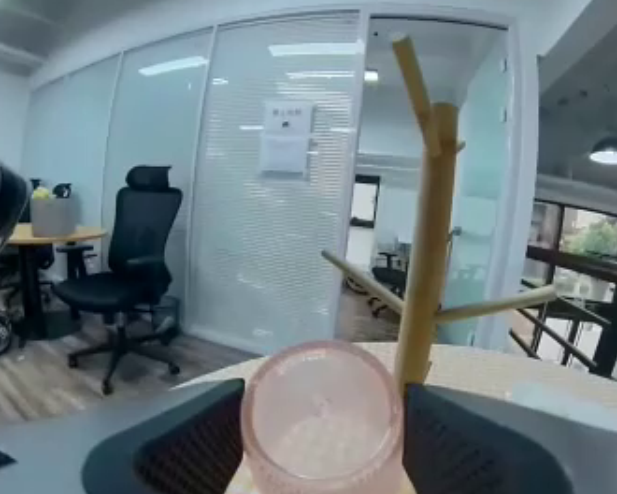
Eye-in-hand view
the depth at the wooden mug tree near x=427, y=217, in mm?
Approximately 146 mm.
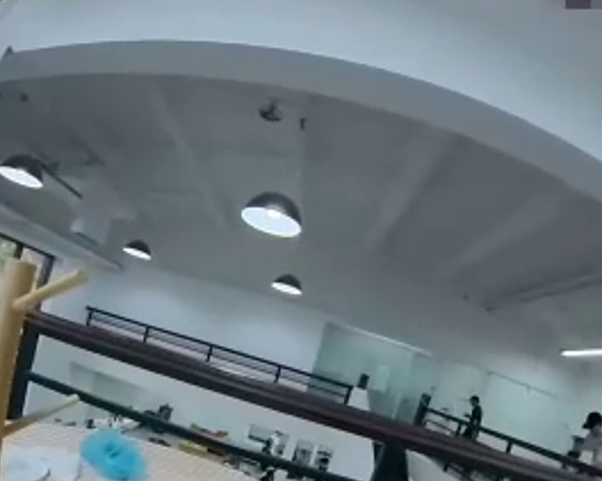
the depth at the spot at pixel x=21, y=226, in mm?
Approximately 4490 mm.
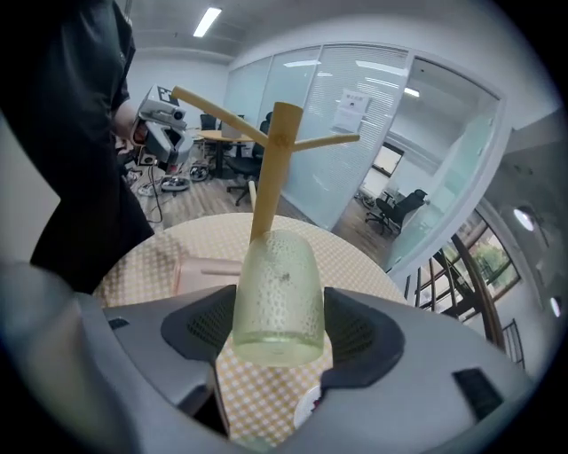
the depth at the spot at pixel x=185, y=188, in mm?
Approximately 1747 mm.
